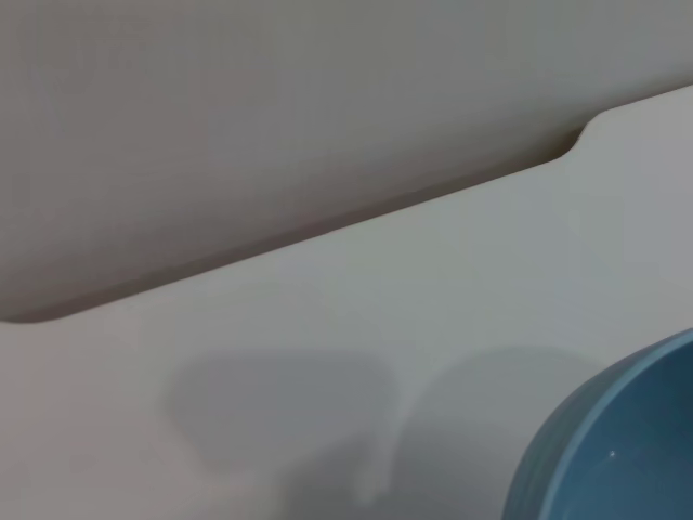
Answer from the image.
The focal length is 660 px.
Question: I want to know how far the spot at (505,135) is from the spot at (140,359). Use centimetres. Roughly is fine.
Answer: 27

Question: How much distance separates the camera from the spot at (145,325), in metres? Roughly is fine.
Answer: 0.33

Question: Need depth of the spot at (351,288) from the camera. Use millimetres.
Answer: 352

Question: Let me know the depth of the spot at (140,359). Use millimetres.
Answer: 320

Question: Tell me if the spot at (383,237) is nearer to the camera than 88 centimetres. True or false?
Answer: True.

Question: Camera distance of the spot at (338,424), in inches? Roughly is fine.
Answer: 12

